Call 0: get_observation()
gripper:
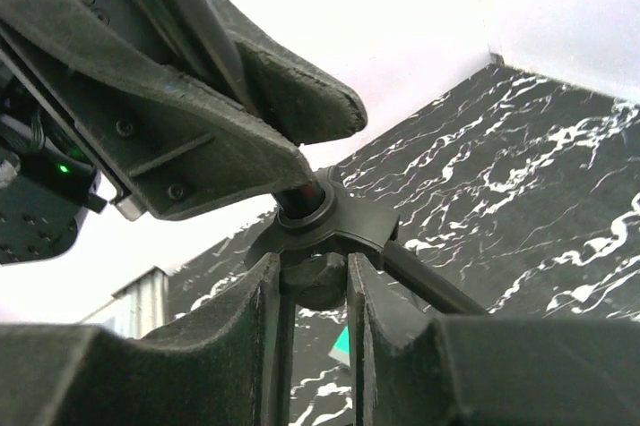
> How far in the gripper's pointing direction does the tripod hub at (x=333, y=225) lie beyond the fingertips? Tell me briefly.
1.1 centimetres in the pointing direction.
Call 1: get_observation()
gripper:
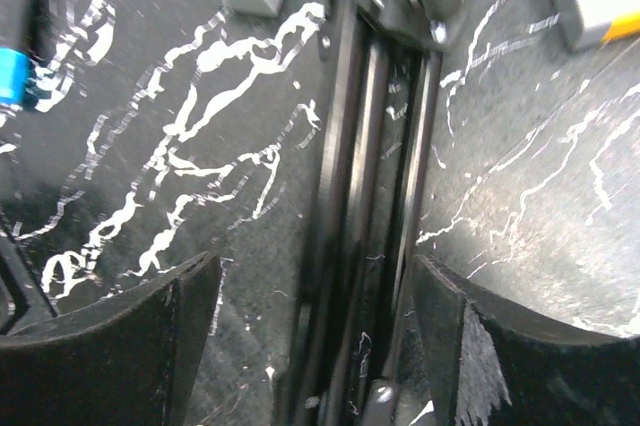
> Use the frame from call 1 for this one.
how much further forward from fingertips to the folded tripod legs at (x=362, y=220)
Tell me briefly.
About 3.2 centimetres along the axis.
